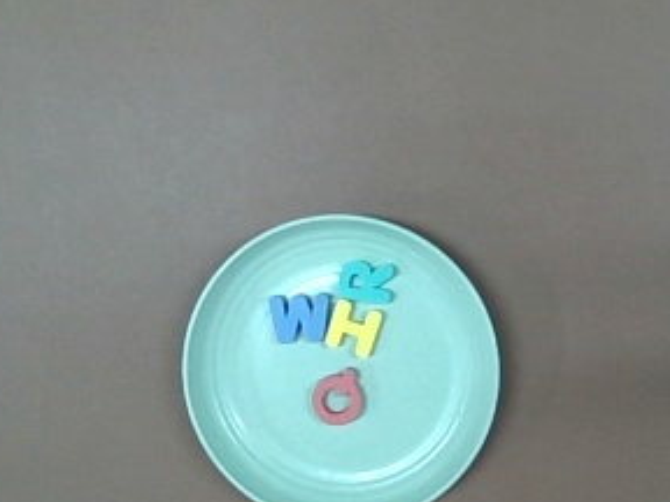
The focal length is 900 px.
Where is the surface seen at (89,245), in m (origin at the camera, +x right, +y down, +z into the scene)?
(-0.160, -0.003, 0.612)

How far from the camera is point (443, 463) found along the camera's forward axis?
57.3cm

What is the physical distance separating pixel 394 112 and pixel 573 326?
18.0cm

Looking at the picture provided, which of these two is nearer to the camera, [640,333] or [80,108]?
[640,333]

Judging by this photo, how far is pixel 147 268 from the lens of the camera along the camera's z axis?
23.91 inches

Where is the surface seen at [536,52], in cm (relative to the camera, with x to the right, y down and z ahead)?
(12.8, -12.5, 56.5)

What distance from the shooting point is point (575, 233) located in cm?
56.8

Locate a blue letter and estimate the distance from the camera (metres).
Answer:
(298, 321), 0.586 metres

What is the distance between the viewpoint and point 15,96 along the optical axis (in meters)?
0.613

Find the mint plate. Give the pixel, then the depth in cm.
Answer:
[422,447], 58.3 cm

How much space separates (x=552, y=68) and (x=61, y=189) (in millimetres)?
328

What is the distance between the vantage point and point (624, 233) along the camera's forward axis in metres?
0.564

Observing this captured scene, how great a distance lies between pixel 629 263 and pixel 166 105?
31.6 centimetres

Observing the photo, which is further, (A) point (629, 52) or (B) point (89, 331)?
(B) point (89, 331)

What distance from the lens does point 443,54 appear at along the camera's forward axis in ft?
1.881

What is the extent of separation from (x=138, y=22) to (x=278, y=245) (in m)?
0.170

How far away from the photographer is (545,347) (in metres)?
0.575

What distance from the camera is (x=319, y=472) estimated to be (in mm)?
594
